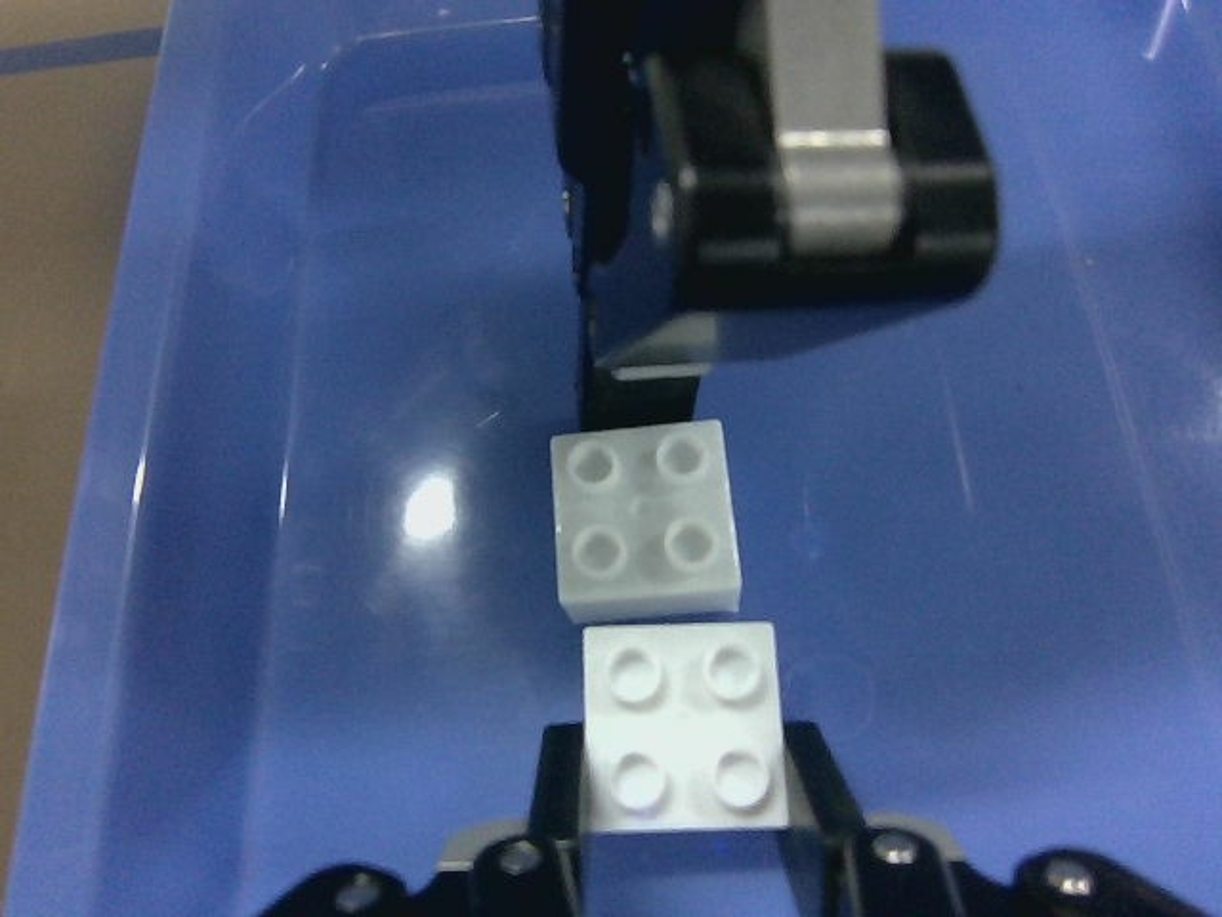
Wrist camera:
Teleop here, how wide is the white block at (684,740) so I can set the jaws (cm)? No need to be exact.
About 3 centimetres.

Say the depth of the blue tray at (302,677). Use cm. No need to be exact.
About 17 centimetres.

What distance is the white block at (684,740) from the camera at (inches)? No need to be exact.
I'd estimate 6 inches.

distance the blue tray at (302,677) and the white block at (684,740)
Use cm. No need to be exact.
It's about 8 centimetres.

